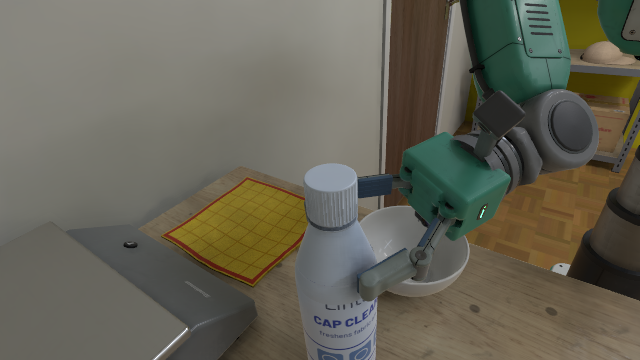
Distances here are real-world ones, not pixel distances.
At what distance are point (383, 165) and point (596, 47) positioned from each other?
59.79 inches

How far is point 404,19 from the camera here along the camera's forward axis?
1.447 meters

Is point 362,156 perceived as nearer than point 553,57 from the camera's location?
No

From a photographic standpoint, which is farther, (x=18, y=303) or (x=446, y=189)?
(x=18, y=303)

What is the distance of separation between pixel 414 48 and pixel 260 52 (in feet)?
3.409

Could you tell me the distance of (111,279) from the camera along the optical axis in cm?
38.2

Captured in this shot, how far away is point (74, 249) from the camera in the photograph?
429 mm

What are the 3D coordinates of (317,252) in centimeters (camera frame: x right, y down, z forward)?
(-0.2, 5.2, 24.7)

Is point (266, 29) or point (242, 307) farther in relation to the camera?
point (266, 29)

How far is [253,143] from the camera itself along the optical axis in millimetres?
888

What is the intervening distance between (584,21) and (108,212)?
9.305 ft

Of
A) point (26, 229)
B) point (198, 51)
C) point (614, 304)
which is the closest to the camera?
point (614, 304)

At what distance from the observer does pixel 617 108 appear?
209.1 cm

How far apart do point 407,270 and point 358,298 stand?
0.047 meters

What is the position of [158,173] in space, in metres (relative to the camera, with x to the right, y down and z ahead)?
(-0.325, -0.013, 0.687)

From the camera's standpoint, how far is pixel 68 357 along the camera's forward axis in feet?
1.005

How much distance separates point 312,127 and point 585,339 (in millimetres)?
847

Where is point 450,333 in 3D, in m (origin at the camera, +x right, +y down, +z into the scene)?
(0.157, 0.185, 0.411)

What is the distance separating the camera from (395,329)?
0.421m

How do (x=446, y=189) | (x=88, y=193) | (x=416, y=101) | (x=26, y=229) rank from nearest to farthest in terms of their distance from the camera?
(x=446, y=189)
(x=26, y=229)
(x=88, y=193)
(x=416, y=101)

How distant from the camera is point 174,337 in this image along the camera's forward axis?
0.316 meters

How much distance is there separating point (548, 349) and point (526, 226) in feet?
5.350

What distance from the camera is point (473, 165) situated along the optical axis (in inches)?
10.68
